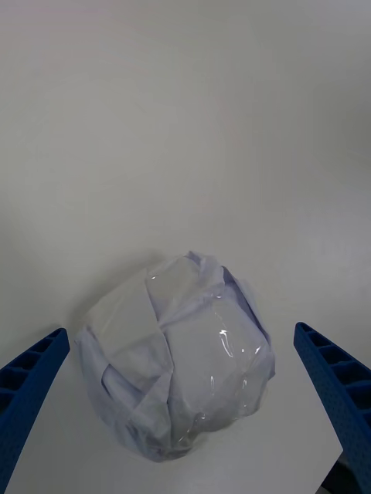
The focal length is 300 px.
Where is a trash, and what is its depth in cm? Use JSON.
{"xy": [178, 355], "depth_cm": 9.8}
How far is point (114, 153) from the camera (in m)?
0.185
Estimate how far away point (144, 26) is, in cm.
22.3
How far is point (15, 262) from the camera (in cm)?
14.9
